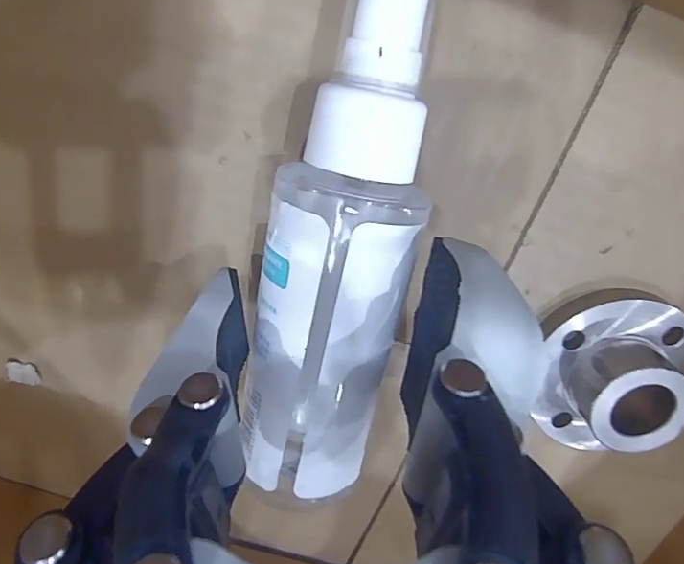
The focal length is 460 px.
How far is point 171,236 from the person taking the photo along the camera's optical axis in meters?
0.138

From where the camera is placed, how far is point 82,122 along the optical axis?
125 mm

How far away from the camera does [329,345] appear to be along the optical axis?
0.360ft

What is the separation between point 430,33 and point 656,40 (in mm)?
57

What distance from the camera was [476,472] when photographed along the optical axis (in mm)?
71

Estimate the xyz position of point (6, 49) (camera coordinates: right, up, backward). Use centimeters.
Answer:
(-9.2, 6.3, -11.8)

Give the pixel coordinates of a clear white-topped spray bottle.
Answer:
[354,202]

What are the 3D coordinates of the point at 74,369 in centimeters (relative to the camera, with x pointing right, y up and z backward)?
(-9.4, -3.1, -15.6)

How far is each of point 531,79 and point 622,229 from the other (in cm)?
5.0

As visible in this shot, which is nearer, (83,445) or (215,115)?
(215,115)

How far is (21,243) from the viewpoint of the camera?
0.459ft

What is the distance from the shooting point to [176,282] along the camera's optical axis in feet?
0.471

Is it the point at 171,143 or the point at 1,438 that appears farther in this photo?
the point at 1,438

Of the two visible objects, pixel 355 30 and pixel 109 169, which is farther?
pixel 109 169

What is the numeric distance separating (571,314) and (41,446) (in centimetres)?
19.1

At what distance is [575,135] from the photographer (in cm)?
12.2

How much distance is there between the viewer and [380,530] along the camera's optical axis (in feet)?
0.586

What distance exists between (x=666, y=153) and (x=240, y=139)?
116 millimetres
